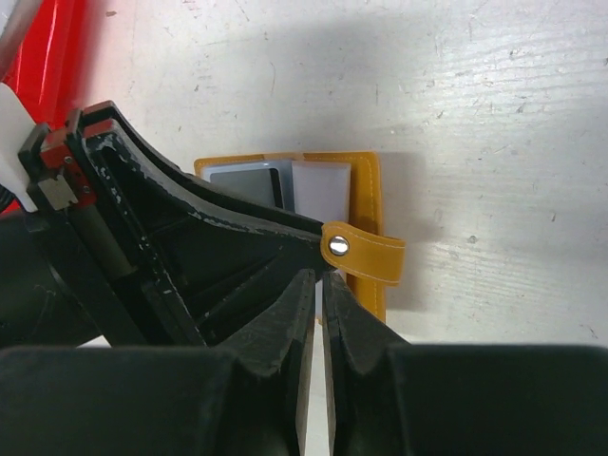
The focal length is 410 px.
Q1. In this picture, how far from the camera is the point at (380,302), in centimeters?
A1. Depth: 22.8 centimeters.

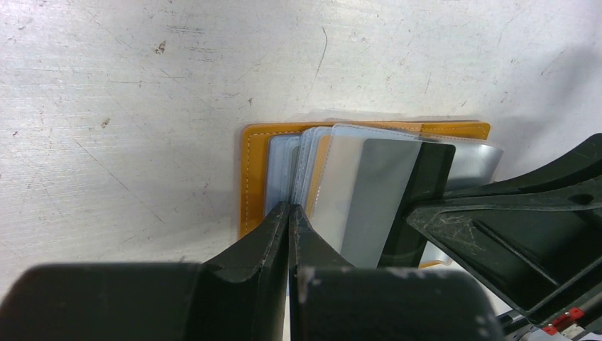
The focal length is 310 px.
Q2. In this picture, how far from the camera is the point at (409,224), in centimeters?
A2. Depth: 18.0 centimeters.

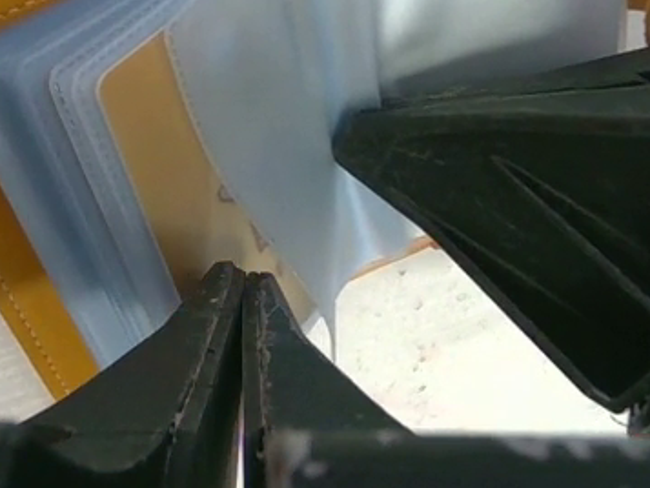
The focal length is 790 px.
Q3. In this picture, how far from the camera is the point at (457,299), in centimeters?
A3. Depth: 24.7 centimeters.

